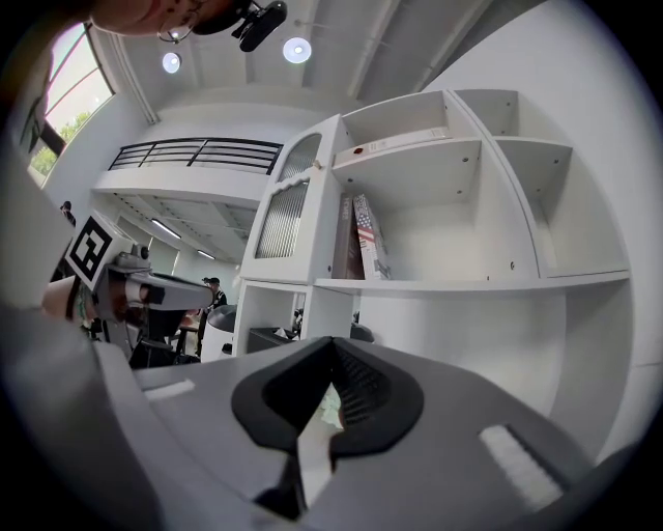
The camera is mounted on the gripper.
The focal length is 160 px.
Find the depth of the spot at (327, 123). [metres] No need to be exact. Approx. 0.49 m.
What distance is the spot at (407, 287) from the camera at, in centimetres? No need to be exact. Approx. 23 cm.
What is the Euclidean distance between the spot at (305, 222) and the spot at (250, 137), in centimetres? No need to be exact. Approx. 329 cm.
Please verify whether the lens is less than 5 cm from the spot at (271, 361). No.
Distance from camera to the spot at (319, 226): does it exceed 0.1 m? Yes.
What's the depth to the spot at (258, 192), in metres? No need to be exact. Approx. 1.91 m.
